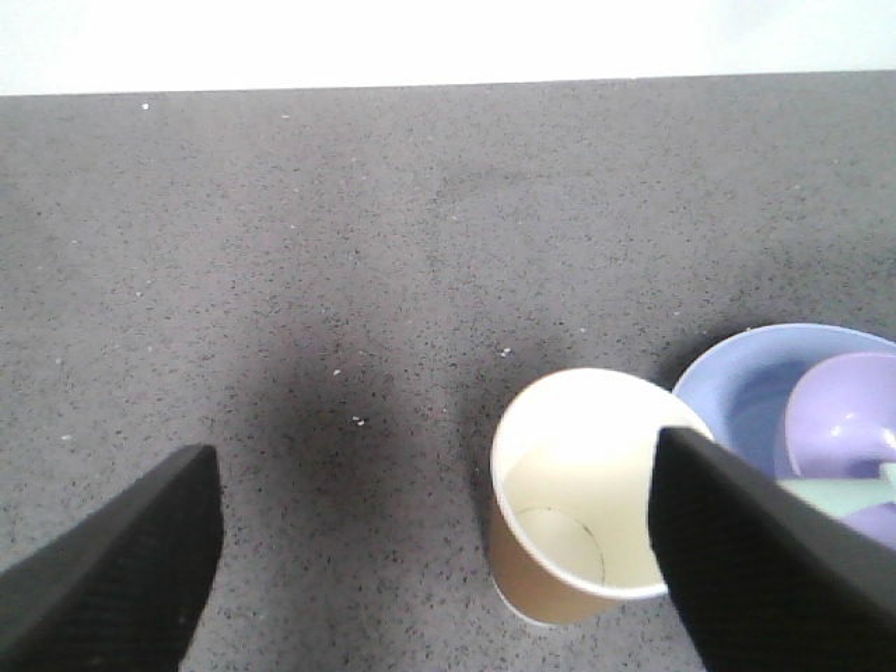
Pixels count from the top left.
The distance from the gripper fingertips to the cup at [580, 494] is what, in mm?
about 239 millimeters
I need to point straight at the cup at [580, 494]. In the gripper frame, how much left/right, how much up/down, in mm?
right: 76 millimeters and down: 138 millimeters
